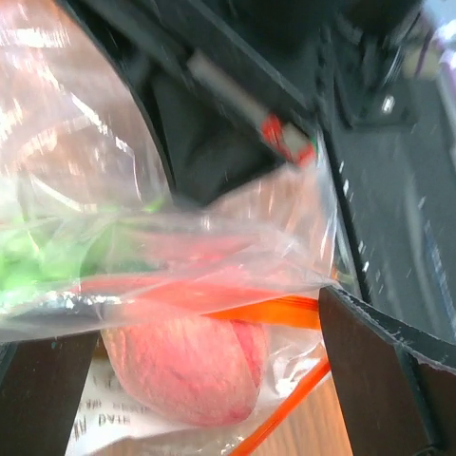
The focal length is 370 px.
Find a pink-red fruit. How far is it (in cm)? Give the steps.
Position in the image: (183, 366)
Endpoints: (172, 420), (189, 315)
Span in pixels = sqrt((189 - 172)^2 + (420 - 315)^2) = 106 px
Actual span ≈ 4.5 cm
Depth = focal length * actual span / span in pixels = 370 * 4.5 / 106 = 15.7 cm
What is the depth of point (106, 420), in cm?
17.1
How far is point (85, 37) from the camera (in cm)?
22.4
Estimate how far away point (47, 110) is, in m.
0.207
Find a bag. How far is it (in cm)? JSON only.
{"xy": [111, 190], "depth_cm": 20.7}
